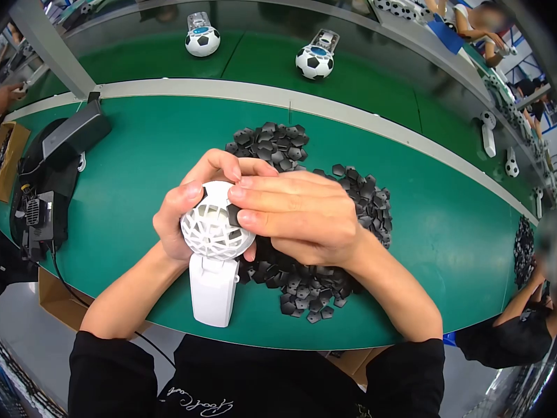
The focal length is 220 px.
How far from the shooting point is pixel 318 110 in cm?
31.5

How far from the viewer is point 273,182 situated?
0.531ft

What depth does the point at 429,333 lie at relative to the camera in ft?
0.656

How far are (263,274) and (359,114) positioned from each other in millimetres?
305

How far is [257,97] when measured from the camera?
299 mm

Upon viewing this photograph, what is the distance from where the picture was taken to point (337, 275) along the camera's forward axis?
0.834 ft

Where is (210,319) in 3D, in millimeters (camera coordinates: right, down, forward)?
(-78, 128, 215)

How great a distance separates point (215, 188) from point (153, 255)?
105 millimetres

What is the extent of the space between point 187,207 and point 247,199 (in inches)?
1.68

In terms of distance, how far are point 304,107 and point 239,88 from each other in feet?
0.365

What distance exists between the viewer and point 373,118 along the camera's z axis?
0.338 meters

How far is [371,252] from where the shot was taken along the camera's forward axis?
20.3 cm

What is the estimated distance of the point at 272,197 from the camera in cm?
14.8

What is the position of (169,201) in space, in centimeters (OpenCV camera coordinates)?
(-7.5, -0.5, 13.4)

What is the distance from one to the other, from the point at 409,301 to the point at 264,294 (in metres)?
0.183

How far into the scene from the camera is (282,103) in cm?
30.6

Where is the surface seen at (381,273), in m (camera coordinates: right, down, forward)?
(0.109, 0.067, 0.201)

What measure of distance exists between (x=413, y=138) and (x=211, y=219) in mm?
394
